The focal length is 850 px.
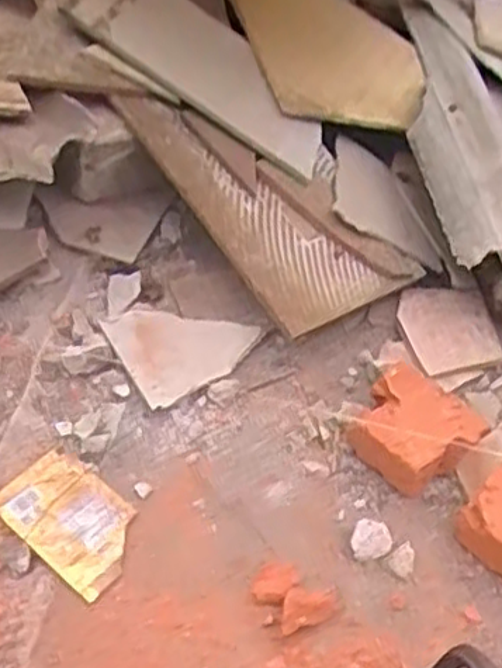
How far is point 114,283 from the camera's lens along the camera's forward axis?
72.9 cm

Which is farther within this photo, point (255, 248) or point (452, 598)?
point (255, 248)

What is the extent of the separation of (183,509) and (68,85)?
364 mm

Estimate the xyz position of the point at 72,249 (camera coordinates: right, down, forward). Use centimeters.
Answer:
(-15.4, -7.2, 73.2)

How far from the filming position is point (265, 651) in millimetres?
557

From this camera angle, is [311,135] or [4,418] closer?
[4,418]

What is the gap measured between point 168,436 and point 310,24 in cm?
46.1

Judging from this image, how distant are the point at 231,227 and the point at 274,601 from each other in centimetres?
30.2

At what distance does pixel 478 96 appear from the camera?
86.4cm

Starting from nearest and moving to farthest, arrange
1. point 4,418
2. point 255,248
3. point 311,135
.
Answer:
point 4,418
point 255,248
point 311,135

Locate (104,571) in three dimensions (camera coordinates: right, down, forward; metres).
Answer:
(-0.101, 0.164, 0.571)

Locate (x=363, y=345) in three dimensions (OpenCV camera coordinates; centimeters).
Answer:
(9.6, 1.0, 72.9)

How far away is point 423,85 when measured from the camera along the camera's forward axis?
85.7cm

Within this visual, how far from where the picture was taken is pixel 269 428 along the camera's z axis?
66.9 cm

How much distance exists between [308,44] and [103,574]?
1.795ft

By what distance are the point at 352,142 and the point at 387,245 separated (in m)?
0.13

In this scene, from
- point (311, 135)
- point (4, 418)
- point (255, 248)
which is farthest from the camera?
point (311, 135)

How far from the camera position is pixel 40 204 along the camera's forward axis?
2.485 ft

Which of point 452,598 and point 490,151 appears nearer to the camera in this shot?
point 452,598

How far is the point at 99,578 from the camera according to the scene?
568mm

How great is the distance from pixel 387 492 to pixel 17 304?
1.096 feet

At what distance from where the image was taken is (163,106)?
74.1 centimetres

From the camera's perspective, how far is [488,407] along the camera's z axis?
0.70 meters
